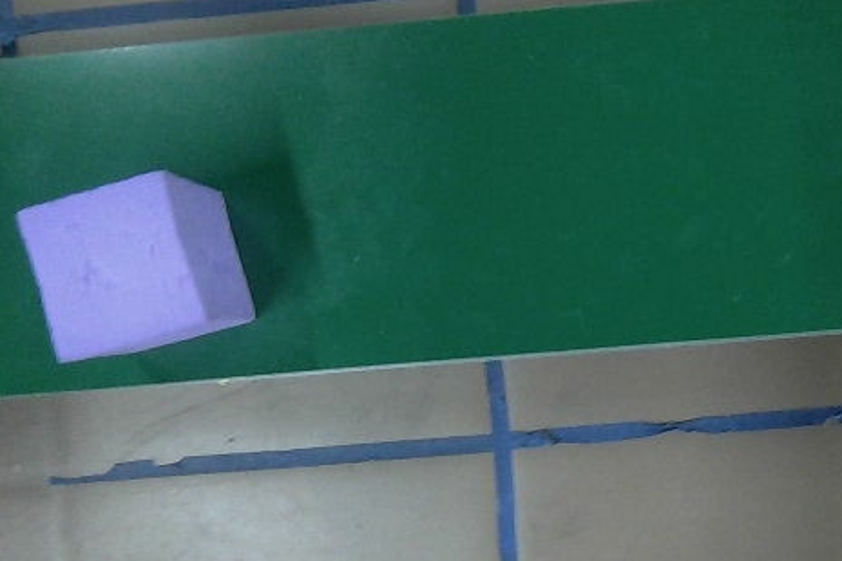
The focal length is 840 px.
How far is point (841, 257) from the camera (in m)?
0.370
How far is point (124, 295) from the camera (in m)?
0.328
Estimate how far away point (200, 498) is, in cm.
46.0
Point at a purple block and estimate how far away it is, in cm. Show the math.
Location: (134, 256)
Endpoints: (112, 183), (158, 345)
Size in the image = √((158 − 112)² + (345 − 183)²) = 168 px
Physical size ≈ 6.5 cm
Depth = focal length × physical size ÷ size in the image = 840 × 6.5 ÷ 168 = 32.5 cm
